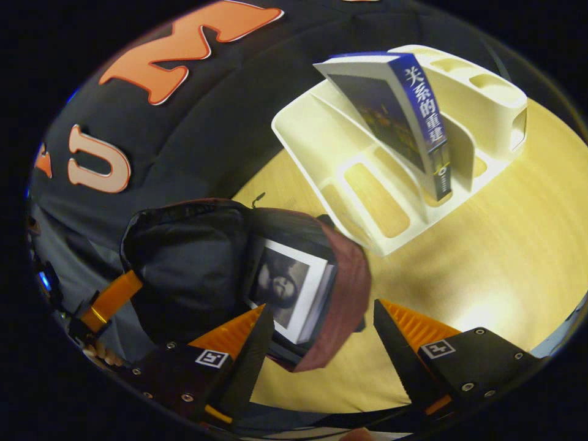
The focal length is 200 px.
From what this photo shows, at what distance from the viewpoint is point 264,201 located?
0.535 metres

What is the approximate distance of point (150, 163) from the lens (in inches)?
16.20

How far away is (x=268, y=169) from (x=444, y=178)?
502mm

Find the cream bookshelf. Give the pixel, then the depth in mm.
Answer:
(361, 159), 348 mm

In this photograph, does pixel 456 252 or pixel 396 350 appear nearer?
pixel 396 350

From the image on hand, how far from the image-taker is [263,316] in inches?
5.10

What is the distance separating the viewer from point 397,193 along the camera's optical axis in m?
0.279

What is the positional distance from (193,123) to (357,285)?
511 mm

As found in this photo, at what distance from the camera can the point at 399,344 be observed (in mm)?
73

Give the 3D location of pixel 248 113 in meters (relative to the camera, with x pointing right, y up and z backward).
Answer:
(-0.121, 0.302, -0.417)

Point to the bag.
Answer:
(343, 294)

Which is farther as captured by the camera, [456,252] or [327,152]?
[327,152]

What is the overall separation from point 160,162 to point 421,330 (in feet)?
2.026

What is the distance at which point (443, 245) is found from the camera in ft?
0.685

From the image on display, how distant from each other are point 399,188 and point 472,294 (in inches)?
8.49

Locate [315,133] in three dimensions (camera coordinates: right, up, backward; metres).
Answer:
(0.034, 0.169, -0.304)

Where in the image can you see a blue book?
(410, 116)

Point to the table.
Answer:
(508,245)

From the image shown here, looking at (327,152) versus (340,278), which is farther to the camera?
(327,152)

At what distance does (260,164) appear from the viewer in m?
0.616

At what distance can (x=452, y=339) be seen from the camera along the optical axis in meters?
0.055
